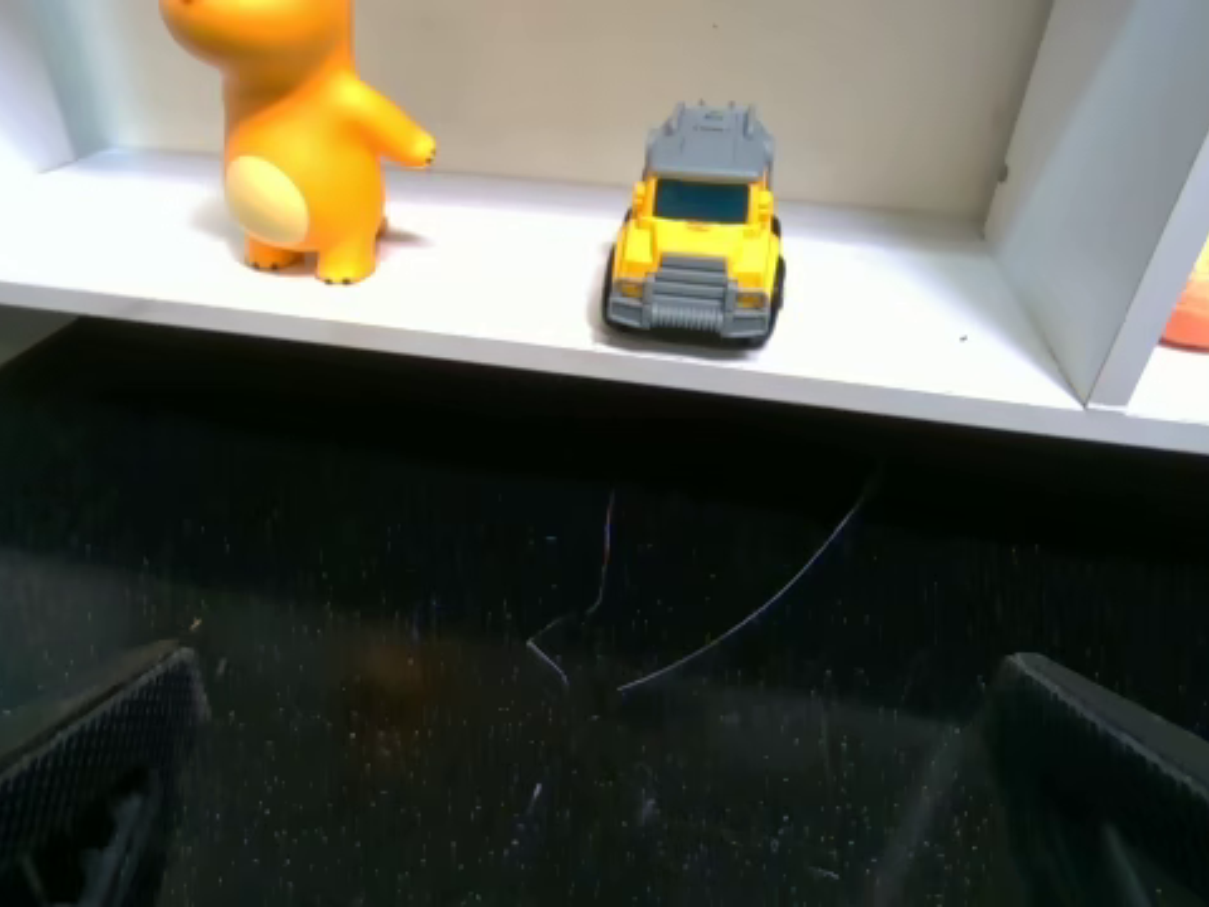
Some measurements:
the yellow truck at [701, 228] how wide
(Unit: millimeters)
roughly 52 mm

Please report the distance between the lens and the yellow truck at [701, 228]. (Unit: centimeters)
roughly 26.9 cm

